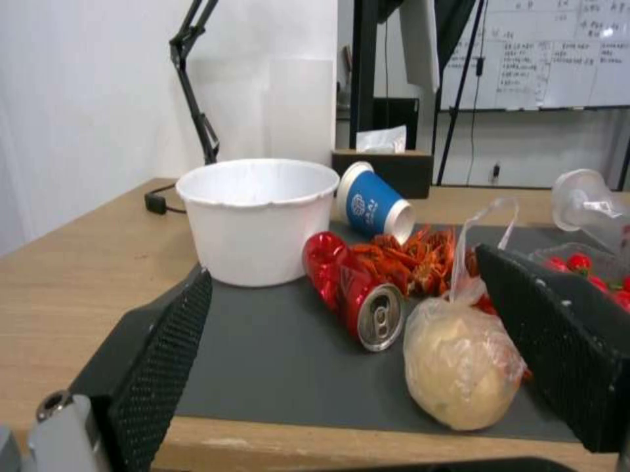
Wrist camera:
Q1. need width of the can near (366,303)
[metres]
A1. ~0.054 m

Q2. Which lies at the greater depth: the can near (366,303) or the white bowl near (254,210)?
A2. The white bowl

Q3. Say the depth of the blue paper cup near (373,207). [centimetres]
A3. ~50.7 cm

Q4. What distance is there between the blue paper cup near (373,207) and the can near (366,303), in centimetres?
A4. ~23.3 cm

